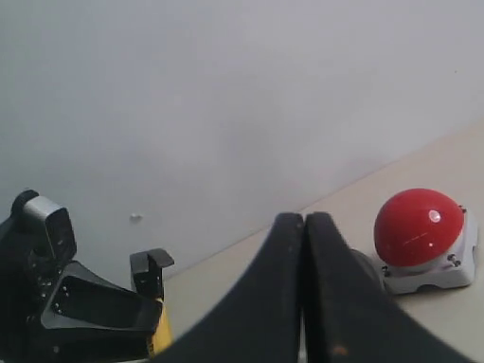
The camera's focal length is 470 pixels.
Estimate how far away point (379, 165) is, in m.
0.733
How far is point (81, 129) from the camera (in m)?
0.733
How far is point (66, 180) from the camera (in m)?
0.773
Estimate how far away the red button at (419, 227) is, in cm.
44.9
